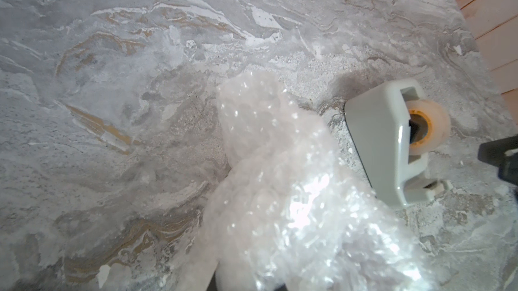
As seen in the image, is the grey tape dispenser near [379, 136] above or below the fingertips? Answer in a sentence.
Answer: In the image, the grey tape dispenser near [379, 136] is above the fingertips.
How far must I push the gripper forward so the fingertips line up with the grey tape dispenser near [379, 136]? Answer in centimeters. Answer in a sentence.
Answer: Depth-wise, along the approach, the grey tape dispenser near [379, 136] lies in front of the fingers by 11.1 centimeters.
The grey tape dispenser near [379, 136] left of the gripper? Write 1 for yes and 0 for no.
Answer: 0
